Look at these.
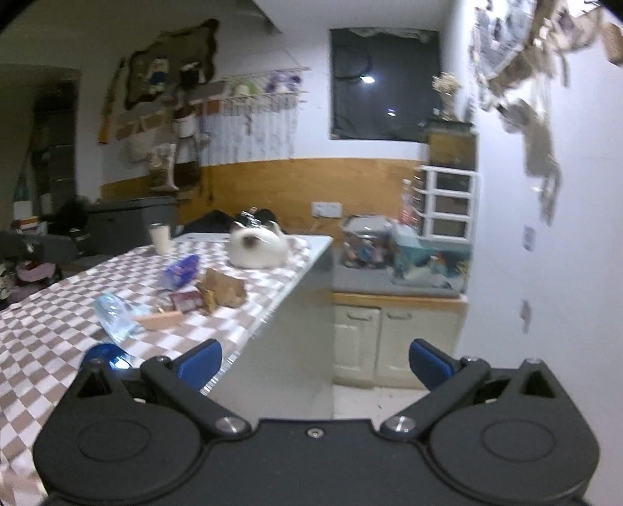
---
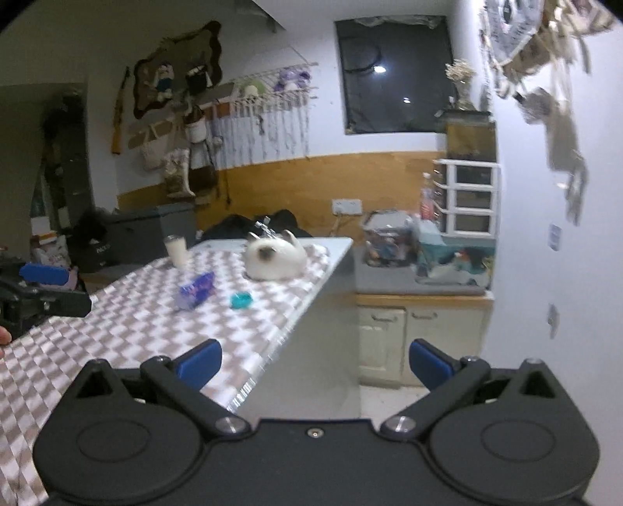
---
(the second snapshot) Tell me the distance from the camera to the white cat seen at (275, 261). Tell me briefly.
Around 0.74 m.
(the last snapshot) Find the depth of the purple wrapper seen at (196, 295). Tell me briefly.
Close to 0.63 m.
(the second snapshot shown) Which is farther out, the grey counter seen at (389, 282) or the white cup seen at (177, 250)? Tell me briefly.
The grey counter, by depth.
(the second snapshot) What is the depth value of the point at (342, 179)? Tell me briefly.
That's 1.64 m.
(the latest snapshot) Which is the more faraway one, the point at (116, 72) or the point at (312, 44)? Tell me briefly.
The point at (116, 72) is the more distant one.
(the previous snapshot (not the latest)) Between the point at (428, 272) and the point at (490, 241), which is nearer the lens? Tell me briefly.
Pretty sure it's the point at (490, 241).
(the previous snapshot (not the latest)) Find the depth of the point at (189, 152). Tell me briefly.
Roughly 1.79 m.
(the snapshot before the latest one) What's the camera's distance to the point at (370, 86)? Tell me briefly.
About 1.51 m from the camera.
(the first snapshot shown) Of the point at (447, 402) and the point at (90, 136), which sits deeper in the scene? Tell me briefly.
Farther: the point at (90, 136)
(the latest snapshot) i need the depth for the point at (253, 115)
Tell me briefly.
That's 1.63 m.
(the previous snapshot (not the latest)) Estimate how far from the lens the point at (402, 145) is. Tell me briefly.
It's roughly 1.54 m from the lens.
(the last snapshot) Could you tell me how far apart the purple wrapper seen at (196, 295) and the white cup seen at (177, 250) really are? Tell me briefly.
My estimate is 0.39 m.
